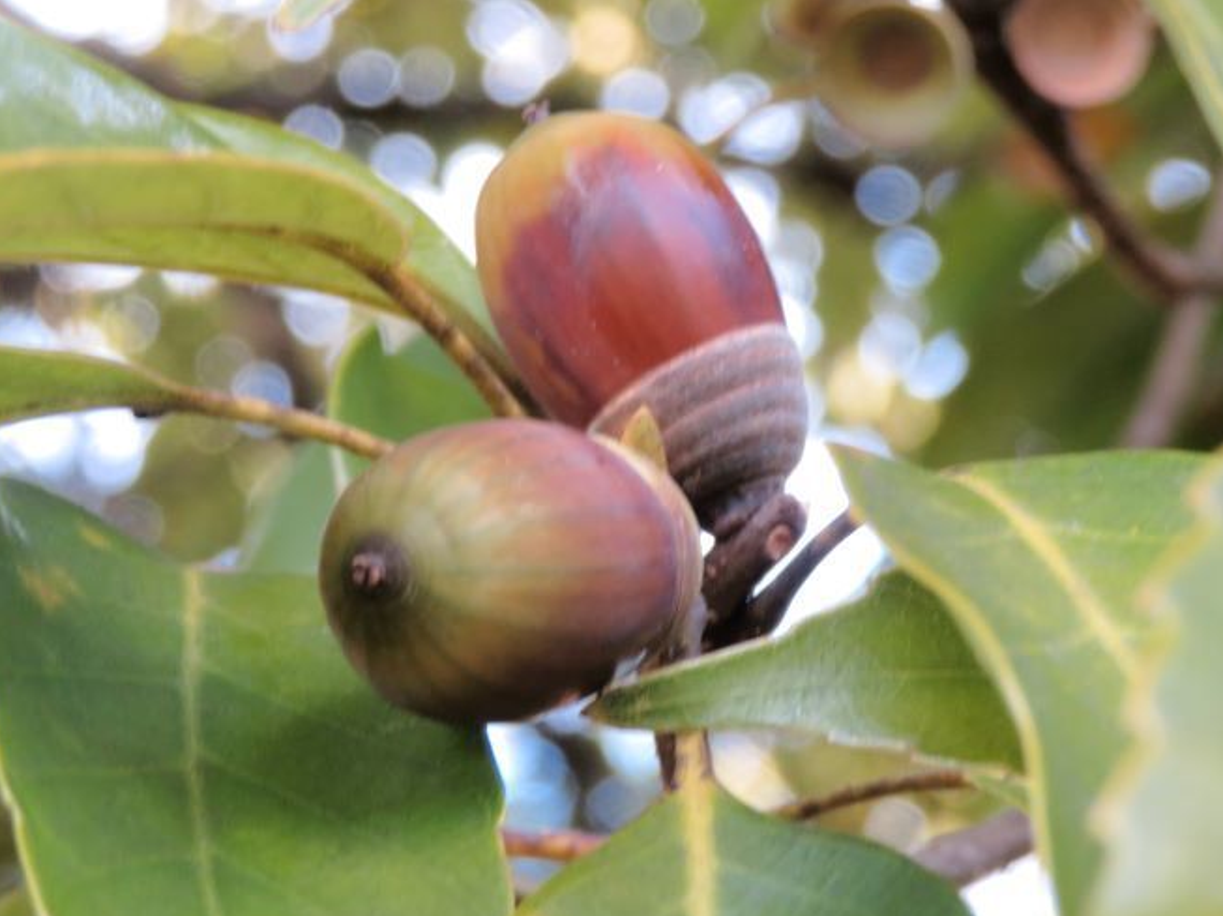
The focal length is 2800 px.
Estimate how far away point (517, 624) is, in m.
0.111
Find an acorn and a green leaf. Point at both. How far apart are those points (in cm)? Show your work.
Acorn: pixel (645, 304), depth ~ 12.7 cm
Green leaf: pixel (1042, 605), depth ~ 11.0 cm
Offset in the image plane ~ 2.0 cm
Depth offset = 12.7 - 11.0 = 1.7 cm
Total distance = sqrt(offset in the image plane**2 + depth offset**2) = sqrt(2.0**2 + 1.7**2) = 2.6 cm
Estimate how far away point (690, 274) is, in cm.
12.8
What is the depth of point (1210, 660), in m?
0.084
